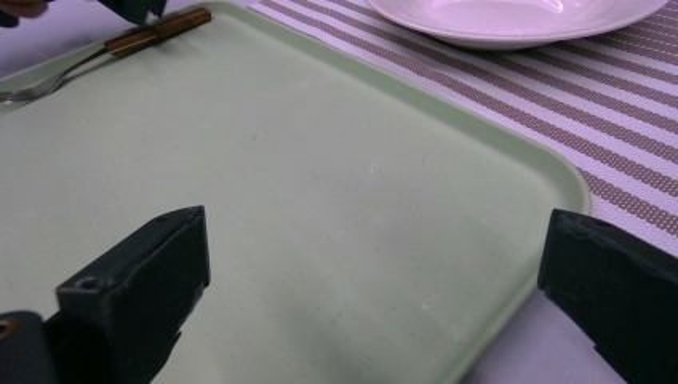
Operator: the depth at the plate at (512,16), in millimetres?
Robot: 270 mm.
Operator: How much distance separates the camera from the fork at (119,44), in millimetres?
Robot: 308 mm.
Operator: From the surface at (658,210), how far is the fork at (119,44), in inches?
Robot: 15.6 in.
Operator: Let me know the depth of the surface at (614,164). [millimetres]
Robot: 173 mm.
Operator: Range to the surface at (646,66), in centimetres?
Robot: 22.1 cm.
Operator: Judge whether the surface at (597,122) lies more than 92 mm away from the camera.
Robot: Yes.
